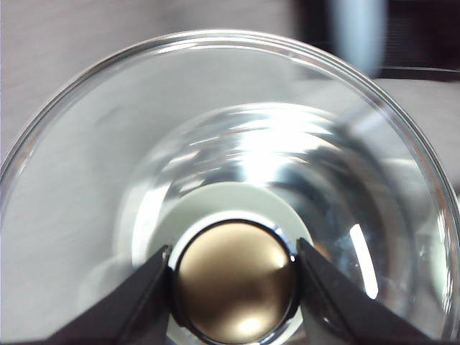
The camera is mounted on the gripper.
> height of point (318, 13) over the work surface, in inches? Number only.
2.2
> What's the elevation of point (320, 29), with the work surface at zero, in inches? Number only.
2.4
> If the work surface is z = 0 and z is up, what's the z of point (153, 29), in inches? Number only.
0.0
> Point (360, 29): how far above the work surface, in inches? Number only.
5.1
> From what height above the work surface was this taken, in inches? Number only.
15.7
